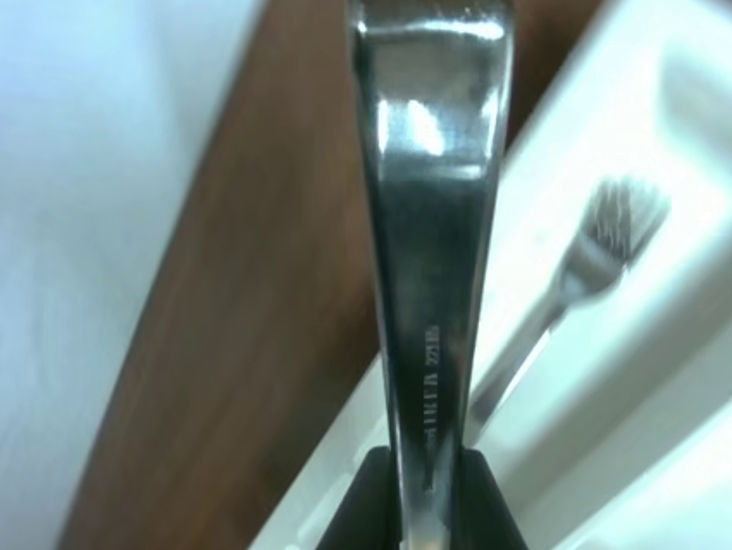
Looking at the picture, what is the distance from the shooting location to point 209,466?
47.7cm

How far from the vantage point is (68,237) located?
366 millimetres

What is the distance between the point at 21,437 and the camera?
0.503 m

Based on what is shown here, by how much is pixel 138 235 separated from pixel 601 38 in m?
0.336

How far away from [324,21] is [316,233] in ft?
0.387

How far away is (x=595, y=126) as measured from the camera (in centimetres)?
18.9

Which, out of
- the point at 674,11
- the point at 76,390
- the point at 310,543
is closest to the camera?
the point at 674,11

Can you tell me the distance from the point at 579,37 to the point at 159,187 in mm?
281

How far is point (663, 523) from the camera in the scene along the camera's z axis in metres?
0.253

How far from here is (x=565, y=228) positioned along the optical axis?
24.5 centimetres

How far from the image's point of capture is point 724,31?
0.156 metres

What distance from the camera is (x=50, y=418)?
511mm

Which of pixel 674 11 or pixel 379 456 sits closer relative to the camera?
pixel 379 456

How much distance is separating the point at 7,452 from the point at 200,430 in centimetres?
17.5

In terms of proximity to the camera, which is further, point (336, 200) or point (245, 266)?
point (245, 266)

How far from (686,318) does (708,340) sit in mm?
12

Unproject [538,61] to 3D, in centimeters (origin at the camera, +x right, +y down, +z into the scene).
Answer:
(7.5, -9.3, 23.6)

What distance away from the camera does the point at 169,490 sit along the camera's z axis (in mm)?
525

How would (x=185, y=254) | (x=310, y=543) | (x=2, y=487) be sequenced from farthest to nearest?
(x=2, y=487), (x=185, y=254), (x=310, y=543)

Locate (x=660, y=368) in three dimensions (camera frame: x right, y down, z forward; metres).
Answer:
(0.128, 0.040, 0.231)

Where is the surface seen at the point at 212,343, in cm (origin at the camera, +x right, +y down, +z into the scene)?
(-11.3, 5.1, 43.1)

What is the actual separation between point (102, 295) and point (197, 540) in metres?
0.244
